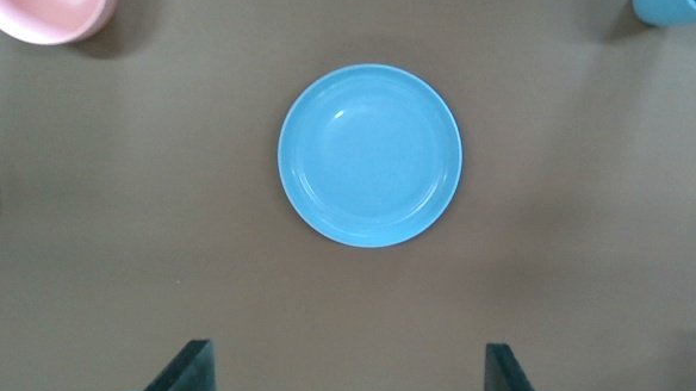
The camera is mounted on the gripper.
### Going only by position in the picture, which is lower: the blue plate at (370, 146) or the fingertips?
the fingertips

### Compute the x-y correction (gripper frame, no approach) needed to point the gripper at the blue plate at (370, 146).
0.002 metres to the left / 0.064 metres up

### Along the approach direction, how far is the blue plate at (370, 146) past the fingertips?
0.365 metres

